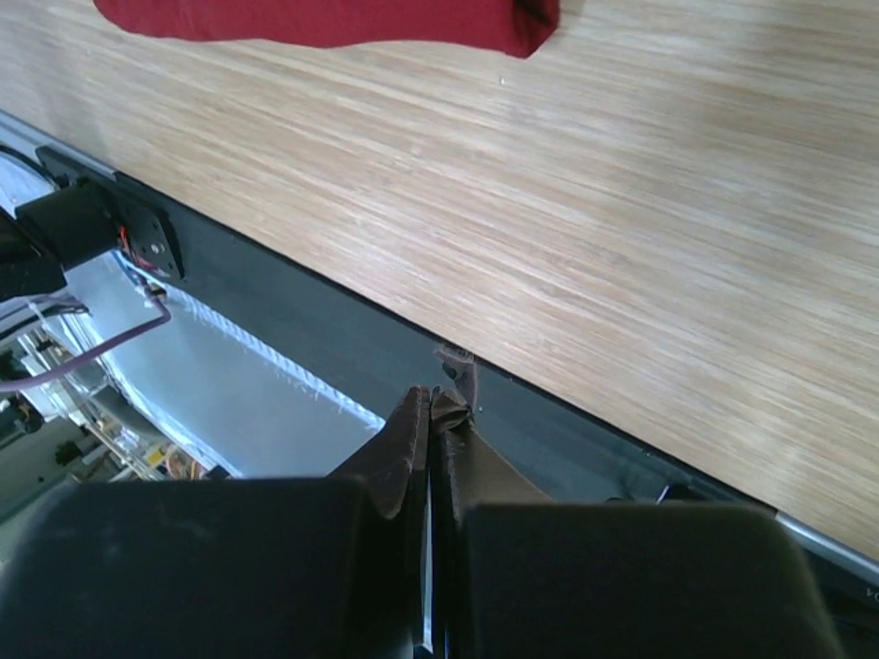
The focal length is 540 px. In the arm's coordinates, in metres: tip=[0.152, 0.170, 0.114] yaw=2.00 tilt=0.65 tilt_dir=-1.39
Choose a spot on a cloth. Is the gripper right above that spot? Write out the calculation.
Cloth: pixel (514, 28)
Going straight down, the gripper lands at: (593, 234)
Offset right in the image: about -0.036 m
Offset up in the image: about 0.071 m
Image right, in the arm's axes = (cos(yaw), sin(yaw)) = (cos(2.00), sin(2.00)) = (-0.416, 0.909)
Image up, in the arm's axes = (-sin(yaw), cos(yaw)) = (-0.909, -0.416)
Move = offset right * image right + offset up * image up = -0.036 * (-0.416, 0.909) + 0.071 * (-0.909, -0.416) = (-0.050, -0.062) m
Goal = tip + move = (0.152, 0.170) + (-0.050, -0.062) = (0.102, 0.108) m
Length of the move = sqrt((-0.050)^2 + (-0.062)^2) = 0.080 m
Lined up (within 0.02 m)? 0.080 >= 0.02, so no
